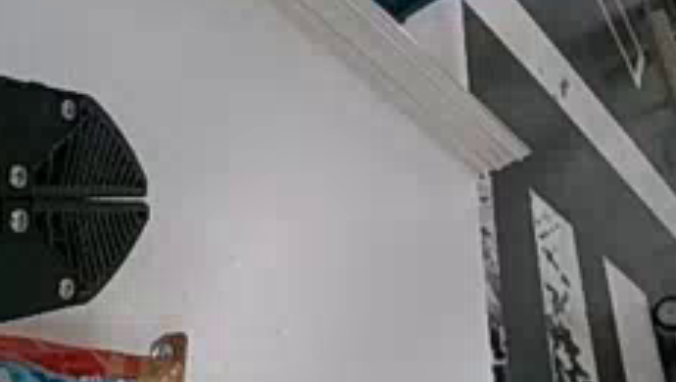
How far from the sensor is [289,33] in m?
0.406

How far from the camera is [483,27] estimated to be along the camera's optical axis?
3000 millimetres

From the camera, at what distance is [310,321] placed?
32.9 centimetres

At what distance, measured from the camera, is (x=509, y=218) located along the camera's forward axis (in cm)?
243.6

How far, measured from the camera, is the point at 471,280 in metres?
0.473

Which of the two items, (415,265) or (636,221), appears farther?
(636,221)

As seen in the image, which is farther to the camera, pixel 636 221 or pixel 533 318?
pixel 636 221

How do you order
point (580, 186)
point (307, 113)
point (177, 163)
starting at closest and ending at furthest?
point (177, 163) < point (307, 113) < point (580, 186)

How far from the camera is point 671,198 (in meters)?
4.853

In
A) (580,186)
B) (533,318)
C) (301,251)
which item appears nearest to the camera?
(301,251)

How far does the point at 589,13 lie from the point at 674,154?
159.5cm

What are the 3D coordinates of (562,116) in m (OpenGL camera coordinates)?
(1.225, 0.408, -3.460)

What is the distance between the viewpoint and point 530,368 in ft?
6.958

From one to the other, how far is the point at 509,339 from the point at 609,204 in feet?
5.768

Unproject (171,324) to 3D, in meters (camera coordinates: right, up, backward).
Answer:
(-0.069, -0.056, -0.268)

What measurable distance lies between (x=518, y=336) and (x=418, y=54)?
1.879 metres

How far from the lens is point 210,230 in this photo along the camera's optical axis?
302 mm

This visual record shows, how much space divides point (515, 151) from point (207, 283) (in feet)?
1.081

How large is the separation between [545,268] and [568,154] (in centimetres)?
97.8

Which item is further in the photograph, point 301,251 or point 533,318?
point 533,318

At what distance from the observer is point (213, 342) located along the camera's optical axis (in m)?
0.279

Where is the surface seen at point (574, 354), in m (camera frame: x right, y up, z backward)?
(0.914, -0.631, -2.446)

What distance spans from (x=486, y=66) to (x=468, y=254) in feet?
8.191
